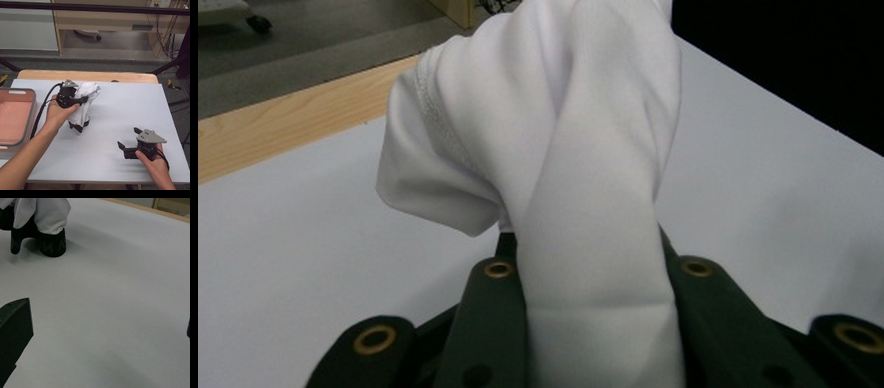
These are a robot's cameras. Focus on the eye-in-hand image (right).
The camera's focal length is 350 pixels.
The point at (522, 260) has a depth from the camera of 74 millimetres.
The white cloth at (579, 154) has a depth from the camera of 73 millimetres.
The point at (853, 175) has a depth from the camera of 345 millimetres.
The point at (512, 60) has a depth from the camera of 85 millimetres.
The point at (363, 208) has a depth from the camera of 243 millimetres.
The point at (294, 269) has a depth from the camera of 211 millimetres.
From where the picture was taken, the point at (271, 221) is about 228 millimetres away.
